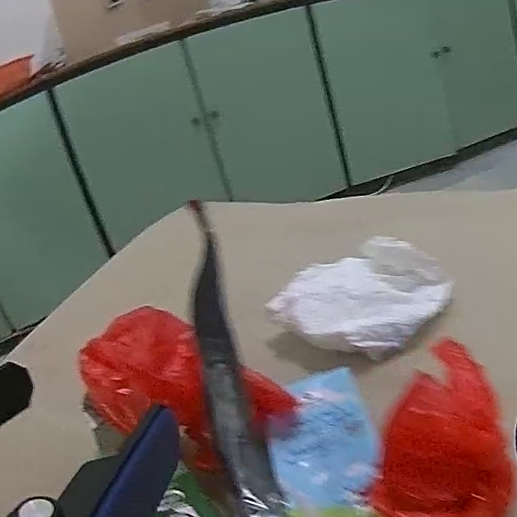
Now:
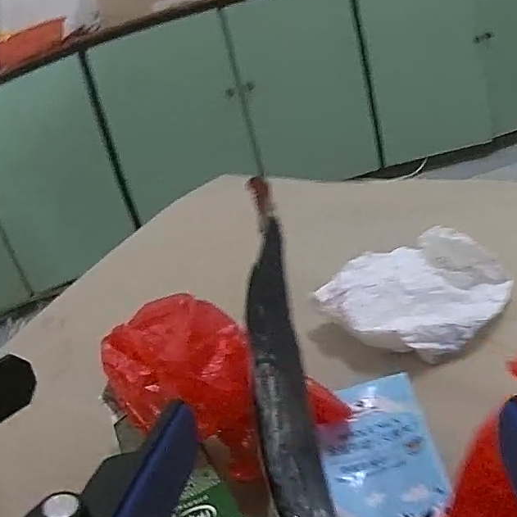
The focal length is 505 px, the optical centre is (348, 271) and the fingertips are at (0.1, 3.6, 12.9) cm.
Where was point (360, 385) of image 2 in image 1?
[307, 380]
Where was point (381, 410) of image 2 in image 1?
[326, 400]
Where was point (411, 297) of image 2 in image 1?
[357, 302]
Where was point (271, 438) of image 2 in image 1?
[225, 428]
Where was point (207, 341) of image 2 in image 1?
[168, 346]
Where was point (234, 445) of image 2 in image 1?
[197, 438]
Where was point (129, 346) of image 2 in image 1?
[103, 355]
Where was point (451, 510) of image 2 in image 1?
[382, 478]
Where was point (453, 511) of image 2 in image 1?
[382, 479]
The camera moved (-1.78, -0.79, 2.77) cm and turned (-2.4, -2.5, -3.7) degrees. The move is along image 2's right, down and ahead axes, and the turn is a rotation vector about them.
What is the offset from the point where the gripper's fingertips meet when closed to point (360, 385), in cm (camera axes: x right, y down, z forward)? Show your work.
In image 1: (307, 380)
Lens distortion: small
With the camera's turn undone = (307, 380) rotated by (2.4, 2.5, 3.7) degrees = (323, 356)
Disparity in x = 323 - 360 = -37 px
Pixels from centre = 323 - 348 = -25 px
Depth = (focal length × move right - pixels from centre × move ahead) / disparity = (505 × (-1.78) - (-25) × 2.77) / (-37) = (-898.9 - (-69.25)) / (-37) = -829.65 / (-37) = 22.4 cm
Right of the camera ≈ 0.6 cm
Down from the camera ≈ 5.2 cm
Offset = (right, down, depth) - fingertips = (0.6, 5.2, 22.4) - (0.1, 3.6, 12.9) = (0.5, 1.6, 9.5) cm
Would the fingertips close on that exact spot? no
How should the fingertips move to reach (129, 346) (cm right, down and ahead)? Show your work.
In image 1: (103, 355)
Lens distortion: too large to triangulate
Depth ≈ 20.4 cm
Right of the camera ≈ -9.5 cm
Down from the camera ≈ 3.3 cm
Offset = (right, down, depth) - fingertips = (-9.5, 3.3, 20.4) - (0.1, 3.6, 12.9) = (-9.6, -0.3, 7.5) cm
Would the fingertips close on that exact spot? no
